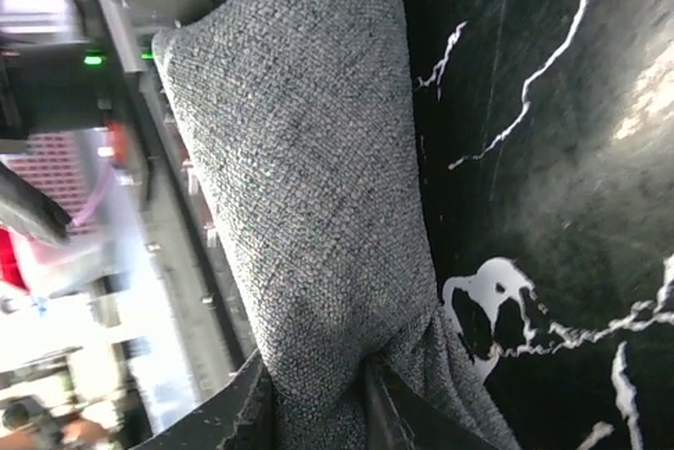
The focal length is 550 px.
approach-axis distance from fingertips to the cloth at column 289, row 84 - 1.5 cm
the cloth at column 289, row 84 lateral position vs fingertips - left by 0.6 cm
